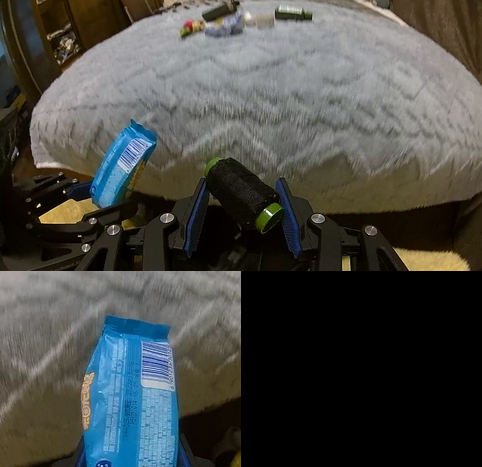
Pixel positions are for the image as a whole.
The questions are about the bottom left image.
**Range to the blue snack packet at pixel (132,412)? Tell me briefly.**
Looks like 10.2 cm.

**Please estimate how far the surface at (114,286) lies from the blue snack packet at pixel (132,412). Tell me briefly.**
They're about 9.7 cm apart.

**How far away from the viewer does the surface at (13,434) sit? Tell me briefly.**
It's about 16.8 cm away.

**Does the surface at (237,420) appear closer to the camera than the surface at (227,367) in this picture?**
nope

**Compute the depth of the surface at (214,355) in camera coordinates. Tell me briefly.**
The camera is 19.4 cm from the surface at (214,355).

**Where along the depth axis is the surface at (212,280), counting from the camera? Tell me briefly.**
It's about 18.0 cm away.

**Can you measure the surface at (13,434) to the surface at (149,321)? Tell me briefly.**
I get 14.2 cm.

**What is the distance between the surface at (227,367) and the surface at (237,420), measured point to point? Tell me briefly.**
Best guess: 47.2 cm.

